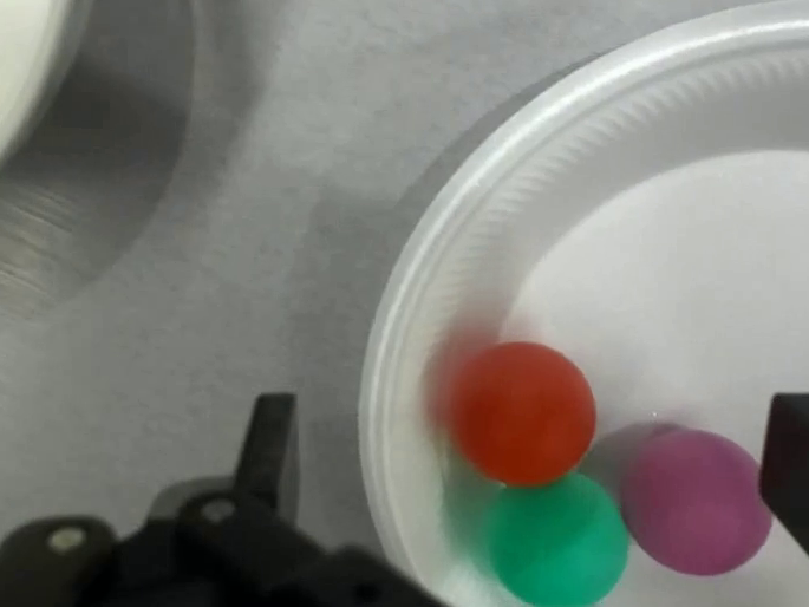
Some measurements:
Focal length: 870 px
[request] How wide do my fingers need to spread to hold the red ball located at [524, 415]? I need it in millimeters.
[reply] ~41mm.
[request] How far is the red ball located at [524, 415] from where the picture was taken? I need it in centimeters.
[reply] ~22.5cm.
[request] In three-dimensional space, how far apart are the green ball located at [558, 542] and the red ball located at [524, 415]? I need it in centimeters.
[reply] ~3.6cm.
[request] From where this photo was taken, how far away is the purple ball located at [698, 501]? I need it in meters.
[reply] ~0.226m.
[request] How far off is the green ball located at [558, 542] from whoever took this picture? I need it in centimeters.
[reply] ~22.8cm.
